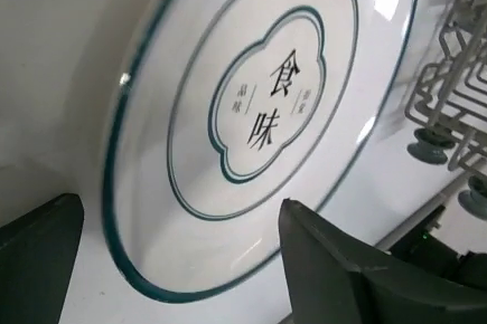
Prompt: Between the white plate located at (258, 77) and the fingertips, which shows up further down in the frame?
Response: the fingertips

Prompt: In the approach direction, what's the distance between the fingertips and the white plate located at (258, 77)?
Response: 4.9 cm

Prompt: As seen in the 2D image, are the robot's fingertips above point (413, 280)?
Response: yes

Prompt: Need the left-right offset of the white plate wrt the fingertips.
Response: 3.0 cm right

